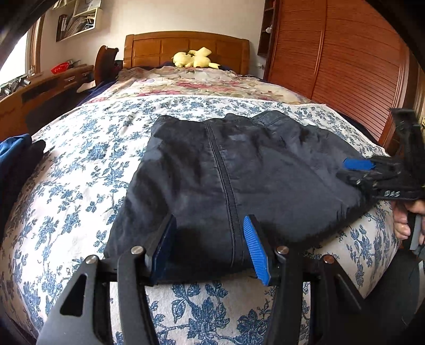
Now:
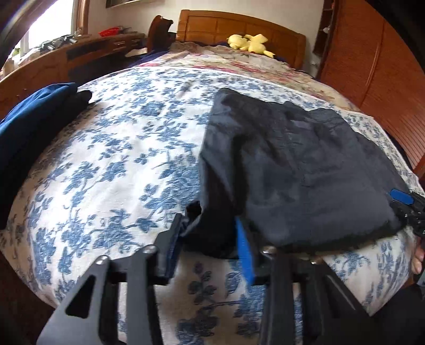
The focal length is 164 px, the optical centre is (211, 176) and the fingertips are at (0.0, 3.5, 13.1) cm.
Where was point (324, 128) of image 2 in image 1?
[266, 133]
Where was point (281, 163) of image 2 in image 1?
[210, 187]
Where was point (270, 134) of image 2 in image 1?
[202, 158]
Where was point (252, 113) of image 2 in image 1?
[185, 139]
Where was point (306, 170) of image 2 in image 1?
[236, 188]
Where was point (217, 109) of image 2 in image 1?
[150, 144]
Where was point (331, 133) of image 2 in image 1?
[274, 136]
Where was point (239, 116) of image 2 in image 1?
[169, 147]
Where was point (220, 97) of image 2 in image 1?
[155, 128]
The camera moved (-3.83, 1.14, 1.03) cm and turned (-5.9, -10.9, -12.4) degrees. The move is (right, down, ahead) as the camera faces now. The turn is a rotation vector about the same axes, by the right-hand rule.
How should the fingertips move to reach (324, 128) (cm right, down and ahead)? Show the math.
Same point in image 1: (266, 133)
Lens distortion: too large to triangulate
Depth ≈ 22.4 cm
Right of the camera ≈ 19.6 cm
Down from the camera ≈ -8.3 cm
Offset = (right, down, depth) − fingertips = (19.6, -8.3, 22.4) − (0.0, 3.5, 13.1) = (19.6, -11.8, 9.3) cm
Would the fingertips close on that exact spot? no
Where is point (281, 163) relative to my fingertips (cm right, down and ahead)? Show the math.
Same point in image 1: (210, 187)
Lens distortion: too large to triangulate
Depth ≈ 14.8 cm
Right of the camera ≈ 6.9 cm
Down from the camera ≈ -1.3 cm
Offset = (right, down, depth) − fingertips = (6.9, -1.3, 14.8) − (0.0, 3.5, 13.1) = (6.9, -4.8, 1.7) cm
Would the fingertips close on that exact spot? no
